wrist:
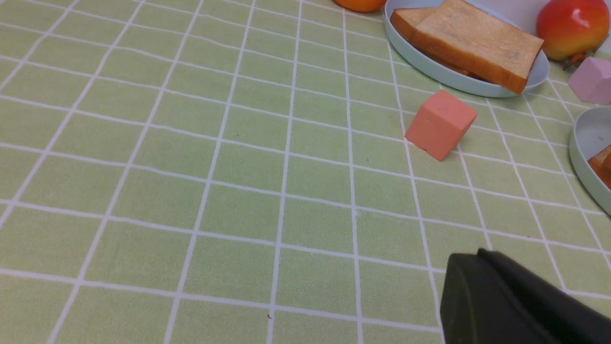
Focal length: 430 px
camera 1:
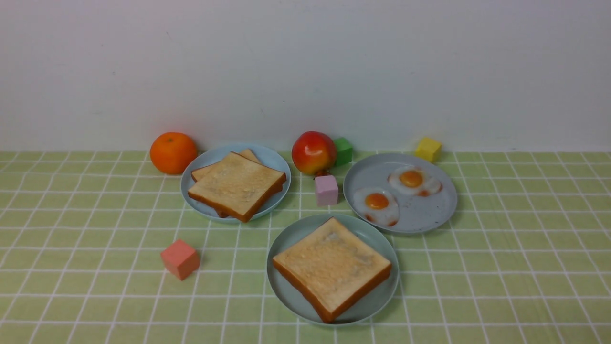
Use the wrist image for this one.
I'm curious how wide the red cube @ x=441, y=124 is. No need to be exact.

I'd put it at 37 millimetres.

